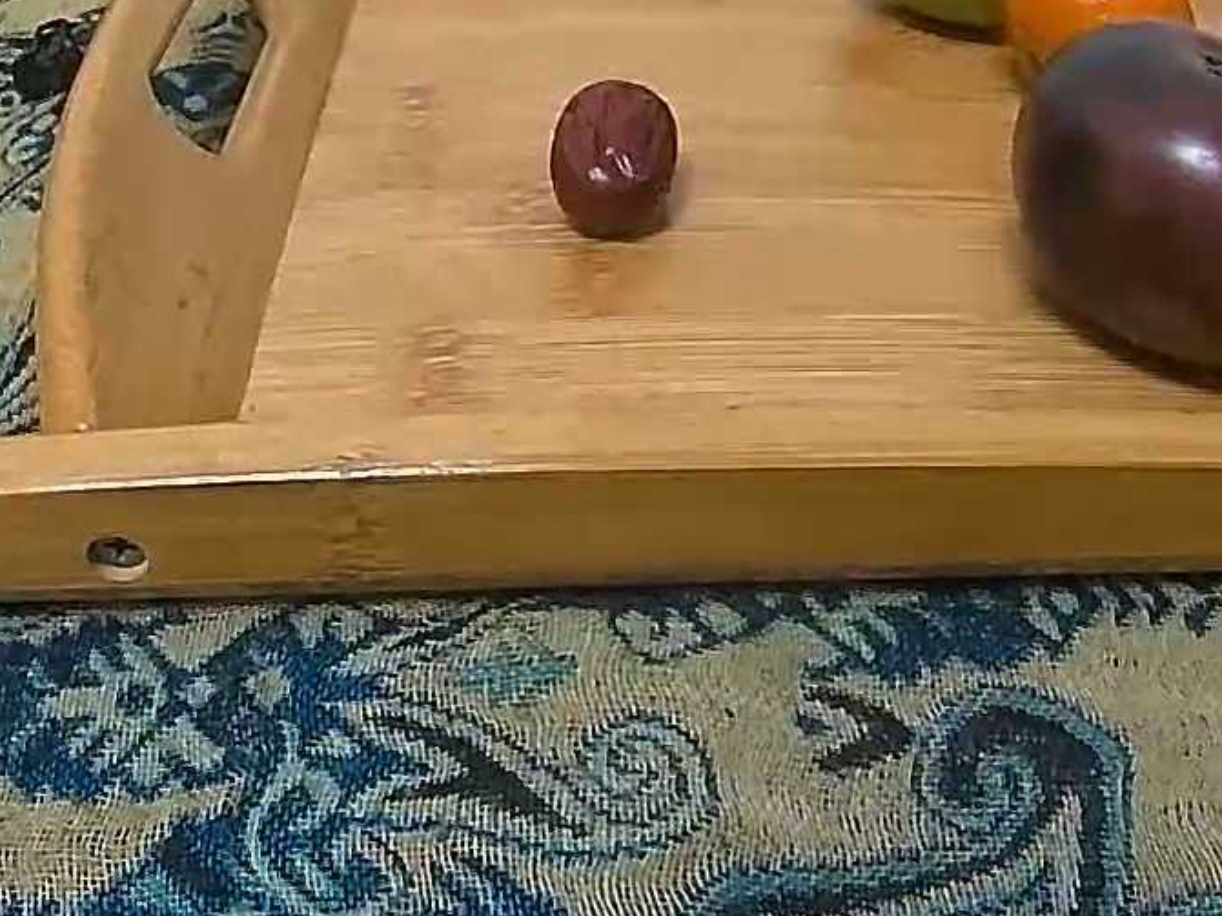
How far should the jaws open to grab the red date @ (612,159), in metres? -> Maybe 0.021 metres.
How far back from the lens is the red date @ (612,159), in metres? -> Estimated at 0.220 metres.
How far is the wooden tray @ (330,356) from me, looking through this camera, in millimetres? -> Depth: 207 millimetres.
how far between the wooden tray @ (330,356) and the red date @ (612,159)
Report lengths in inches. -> I'd say 2.3 inches.
